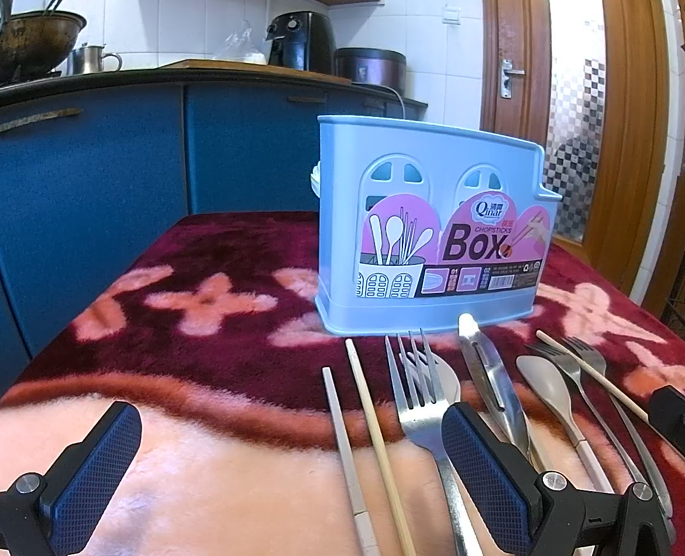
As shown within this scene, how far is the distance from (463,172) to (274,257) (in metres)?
0.20

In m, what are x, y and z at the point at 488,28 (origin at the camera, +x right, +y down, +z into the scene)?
(0.667, -1.074, 1.199)

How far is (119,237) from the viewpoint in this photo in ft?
1.71

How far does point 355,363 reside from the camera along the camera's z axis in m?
0.19

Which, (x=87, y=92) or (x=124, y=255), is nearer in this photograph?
(x=87, y=92)

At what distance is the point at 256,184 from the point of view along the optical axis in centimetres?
78.5

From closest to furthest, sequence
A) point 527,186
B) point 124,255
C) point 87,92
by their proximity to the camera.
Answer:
point 527,186
point 87,92
point 124,255

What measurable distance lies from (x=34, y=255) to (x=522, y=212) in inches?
23.68

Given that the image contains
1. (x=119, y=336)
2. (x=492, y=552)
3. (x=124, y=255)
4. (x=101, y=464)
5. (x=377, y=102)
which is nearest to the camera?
(x=101, y=464)

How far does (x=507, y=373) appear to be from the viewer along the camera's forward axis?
7.34 inches

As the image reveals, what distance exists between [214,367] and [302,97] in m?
0.81

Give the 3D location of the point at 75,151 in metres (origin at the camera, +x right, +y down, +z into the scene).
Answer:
(-0.390, -0.200, 0.408)

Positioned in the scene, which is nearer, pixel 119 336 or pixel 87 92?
pixel 119 336

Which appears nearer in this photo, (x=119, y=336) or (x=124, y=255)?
(x=119, y=336)

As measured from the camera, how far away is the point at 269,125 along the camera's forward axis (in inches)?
30.00

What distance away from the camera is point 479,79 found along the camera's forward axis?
133.1 centimetres

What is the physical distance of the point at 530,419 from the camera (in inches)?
6.43

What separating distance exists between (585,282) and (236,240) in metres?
0.41

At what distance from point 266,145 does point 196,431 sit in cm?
74.1

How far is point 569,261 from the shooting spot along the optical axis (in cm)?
42.4

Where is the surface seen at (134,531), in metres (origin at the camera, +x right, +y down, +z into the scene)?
(-0.073, 0.092, 0.090)

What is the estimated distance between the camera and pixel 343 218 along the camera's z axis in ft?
0.70

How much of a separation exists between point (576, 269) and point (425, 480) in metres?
0.39
